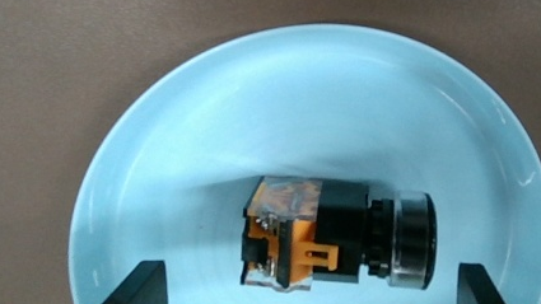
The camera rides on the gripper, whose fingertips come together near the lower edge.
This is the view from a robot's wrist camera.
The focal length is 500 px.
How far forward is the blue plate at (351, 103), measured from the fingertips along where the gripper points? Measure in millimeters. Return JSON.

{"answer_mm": 29}

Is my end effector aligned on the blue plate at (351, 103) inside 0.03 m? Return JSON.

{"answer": false}

